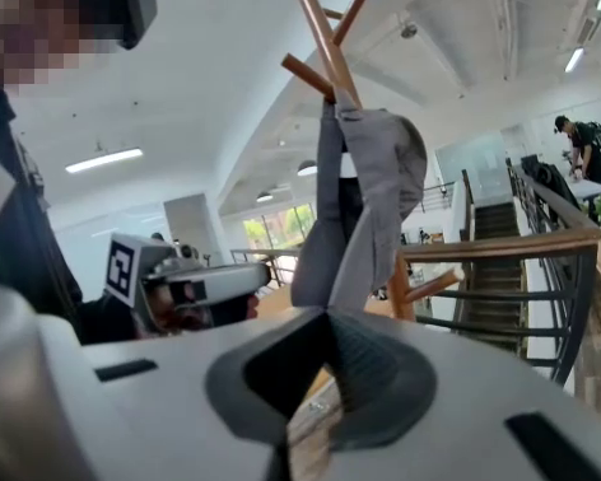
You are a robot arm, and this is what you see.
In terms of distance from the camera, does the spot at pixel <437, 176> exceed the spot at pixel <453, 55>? Yep
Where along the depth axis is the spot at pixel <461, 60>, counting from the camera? 2.01 m
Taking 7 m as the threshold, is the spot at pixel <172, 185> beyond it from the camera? Nope
